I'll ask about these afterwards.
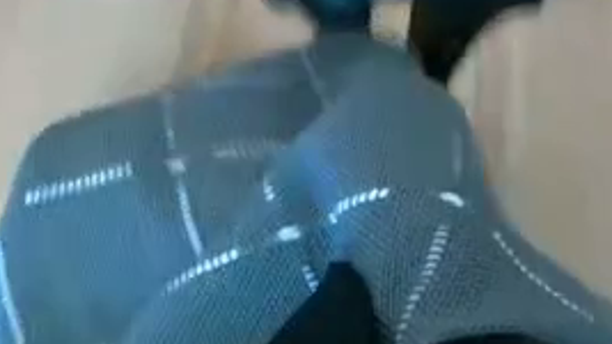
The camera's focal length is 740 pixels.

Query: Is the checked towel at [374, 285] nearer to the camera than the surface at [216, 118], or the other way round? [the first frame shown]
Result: the checked towel at [374, 285]
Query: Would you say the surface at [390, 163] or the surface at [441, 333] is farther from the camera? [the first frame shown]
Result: the surface at [390, 163]
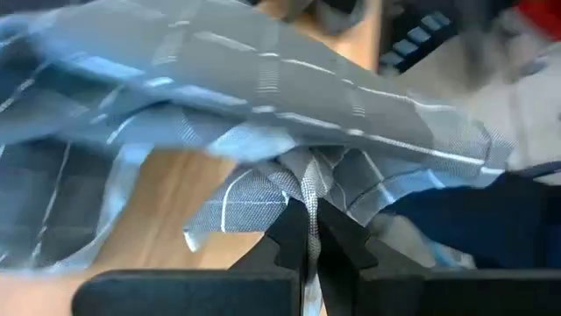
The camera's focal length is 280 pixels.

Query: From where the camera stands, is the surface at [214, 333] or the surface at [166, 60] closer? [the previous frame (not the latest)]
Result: the surface at [214, 333]
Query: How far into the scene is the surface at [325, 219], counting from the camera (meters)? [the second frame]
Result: ~0.085 meters
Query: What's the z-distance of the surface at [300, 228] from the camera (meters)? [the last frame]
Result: ~0.077 meters
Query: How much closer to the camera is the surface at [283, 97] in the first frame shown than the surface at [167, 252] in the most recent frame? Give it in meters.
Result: 0.108 meters
